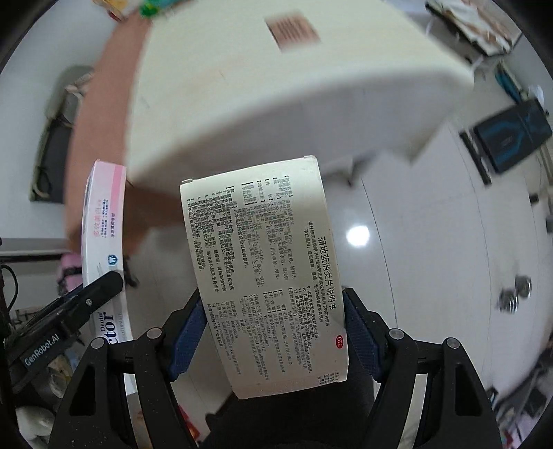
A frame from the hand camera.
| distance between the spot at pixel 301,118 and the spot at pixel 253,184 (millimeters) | 145 |
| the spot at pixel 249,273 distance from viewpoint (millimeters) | 102 |
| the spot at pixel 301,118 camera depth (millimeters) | 200 |
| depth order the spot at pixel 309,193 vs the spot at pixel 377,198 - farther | spot at pixel 377,198 |
